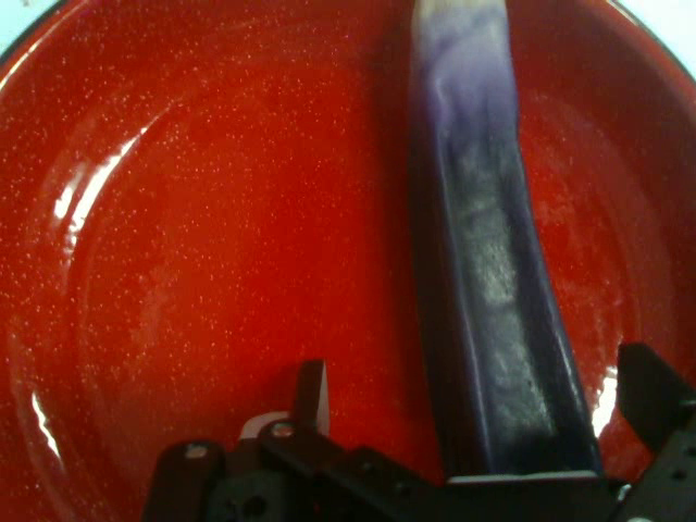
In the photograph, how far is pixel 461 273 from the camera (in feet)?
0.613

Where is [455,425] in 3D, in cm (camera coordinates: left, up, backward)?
(-3.0, -4.7, -18.7)

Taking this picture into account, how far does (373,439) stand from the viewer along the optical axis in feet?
0.669

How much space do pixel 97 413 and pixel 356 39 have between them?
0.482 feet

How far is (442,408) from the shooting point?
19.6 centimetres

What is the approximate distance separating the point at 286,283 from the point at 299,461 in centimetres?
9.8

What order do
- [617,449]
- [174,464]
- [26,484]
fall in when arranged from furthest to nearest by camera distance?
[617,449]
[26,484]
[174,464]

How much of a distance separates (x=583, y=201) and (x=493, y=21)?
6.9cm

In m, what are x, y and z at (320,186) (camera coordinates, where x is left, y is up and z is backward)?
(0.009, 0.025, -0.219)

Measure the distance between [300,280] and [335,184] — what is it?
35 mm

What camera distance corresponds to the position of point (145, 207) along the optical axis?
0.210 metres

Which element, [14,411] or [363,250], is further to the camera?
[363,250]

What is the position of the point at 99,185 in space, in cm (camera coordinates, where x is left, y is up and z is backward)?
(7.8, 2.3, -20.7)

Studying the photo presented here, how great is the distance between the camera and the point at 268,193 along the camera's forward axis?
216 mm

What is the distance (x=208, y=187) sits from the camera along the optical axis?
21.4cm

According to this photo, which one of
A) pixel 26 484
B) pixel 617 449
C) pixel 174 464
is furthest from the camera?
pixel 617 449

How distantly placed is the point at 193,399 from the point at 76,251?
58mm

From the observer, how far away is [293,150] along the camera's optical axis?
0.722 feet

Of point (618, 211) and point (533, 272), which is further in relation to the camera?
point (618, 211)

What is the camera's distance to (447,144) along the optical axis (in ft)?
0.641

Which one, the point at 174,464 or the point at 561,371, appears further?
the point at 561,371

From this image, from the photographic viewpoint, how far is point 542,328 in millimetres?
184

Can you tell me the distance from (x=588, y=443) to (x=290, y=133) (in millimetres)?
132
